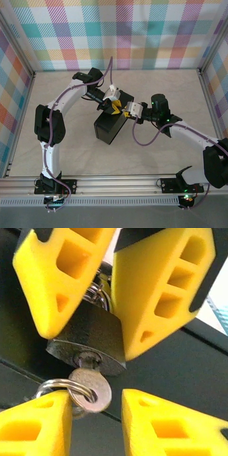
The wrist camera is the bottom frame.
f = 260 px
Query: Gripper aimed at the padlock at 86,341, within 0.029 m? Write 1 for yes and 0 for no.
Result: 1
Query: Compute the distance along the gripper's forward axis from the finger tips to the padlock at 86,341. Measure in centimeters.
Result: About 1.3 cm along the axis.
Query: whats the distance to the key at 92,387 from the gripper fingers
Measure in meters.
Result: roughly 0.006 m
